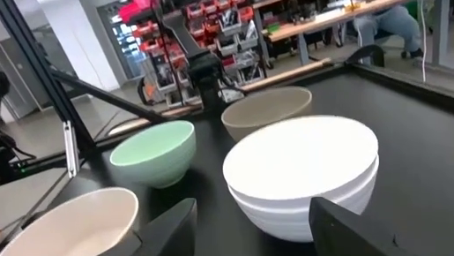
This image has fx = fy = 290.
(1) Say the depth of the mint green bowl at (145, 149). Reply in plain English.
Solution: The mint green bowl at (145, 149) sits 0.540 m from the camera.
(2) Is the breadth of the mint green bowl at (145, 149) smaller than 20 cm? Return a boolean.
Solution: true
